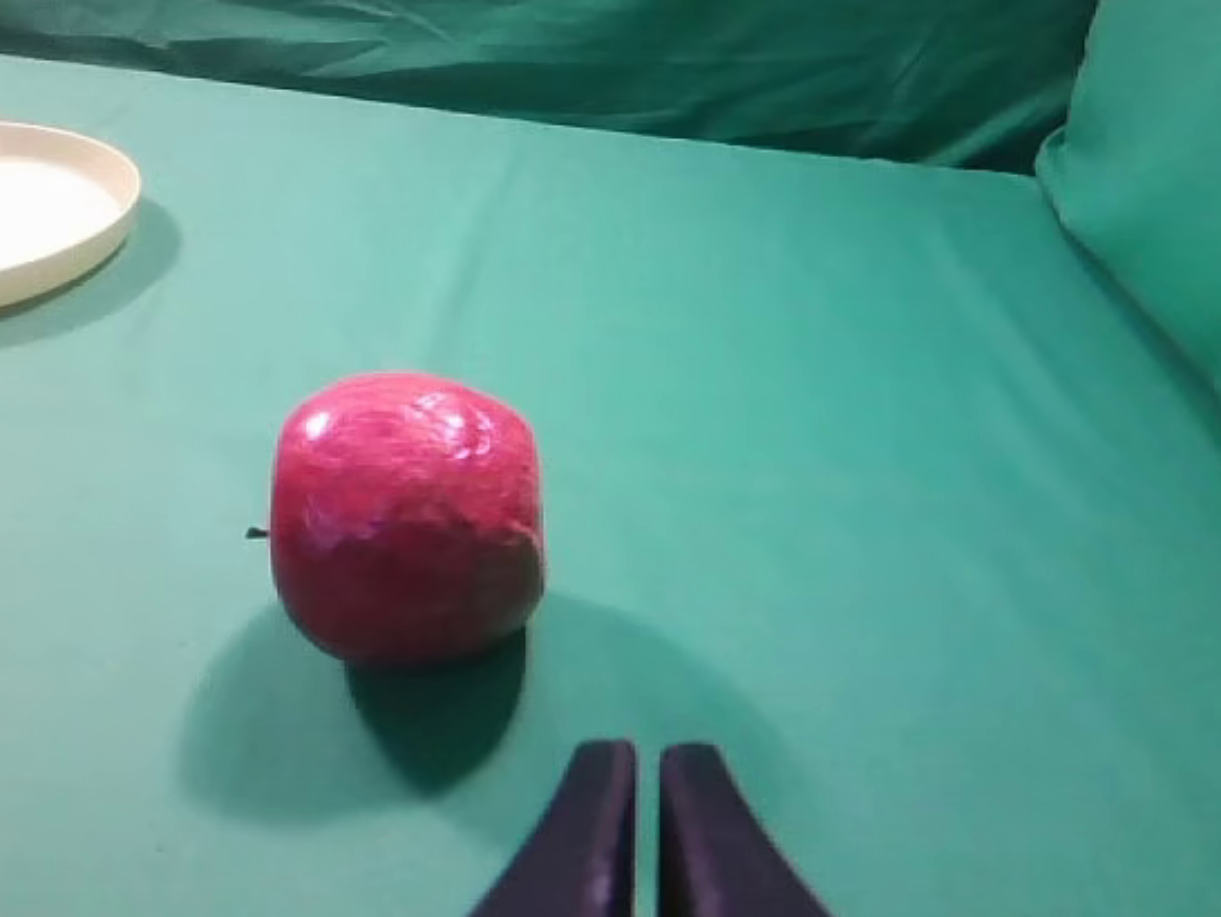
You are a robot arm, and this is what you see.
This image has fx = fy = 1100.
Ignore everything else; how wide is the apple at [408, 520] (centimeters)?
6.6 centimeters wide.
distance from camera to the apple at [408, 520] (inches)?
Close to 10.5 inches.
